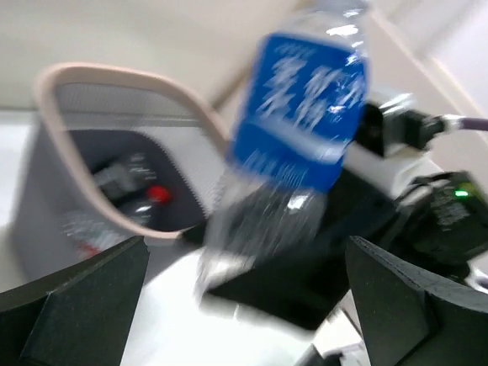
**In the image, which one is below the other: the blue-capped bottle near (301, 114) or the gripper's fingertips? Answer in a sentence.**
In the image, the gripper's fingertips are below the blue-capped bottle near (301, 114).

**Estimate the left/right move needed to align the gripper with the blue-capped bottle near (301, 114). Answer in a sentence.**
Measured sideways from the fingers, the position of the blue-capped bottle near (301, 114) is 2.6 centimeters to the right.

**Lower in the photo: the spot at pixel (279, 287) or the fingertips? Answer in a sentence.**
In the photo, the spot at pixel (279, 287) appears lower than the fingertips.

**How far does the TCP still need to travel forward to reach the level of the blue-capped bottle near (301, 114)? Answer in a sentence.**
Moving straight along its axis, the tool tip reaches the level of the blue-capped bottle near (301, 114) after 4.8 centimeters.

